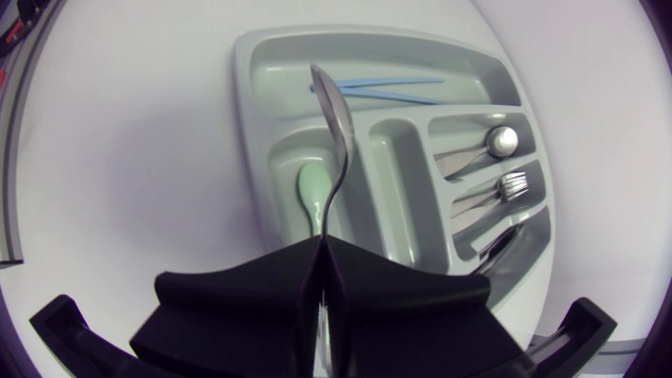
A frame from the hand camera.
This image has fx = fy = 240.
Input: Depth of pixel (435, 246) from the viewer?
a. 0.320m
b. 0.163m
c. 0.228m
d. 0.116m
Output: b.
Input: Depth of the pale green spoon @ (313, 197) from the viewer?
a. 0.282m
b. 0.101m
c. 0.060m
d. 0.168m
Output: d.
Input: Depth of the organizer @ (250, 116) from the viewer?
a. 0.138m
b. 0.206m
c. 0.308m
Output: a.
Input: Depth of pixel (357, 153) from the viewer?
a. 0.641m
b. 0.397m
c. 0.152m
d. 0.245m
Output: c.
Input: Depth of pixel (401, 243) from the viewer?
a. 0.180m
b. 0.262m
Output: a.
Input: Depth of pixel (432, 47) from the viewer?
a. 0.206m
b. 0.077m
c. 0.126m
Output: a.
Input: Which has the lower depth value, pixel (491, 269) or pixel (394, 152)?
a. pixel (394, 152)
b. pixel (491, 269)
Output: a.
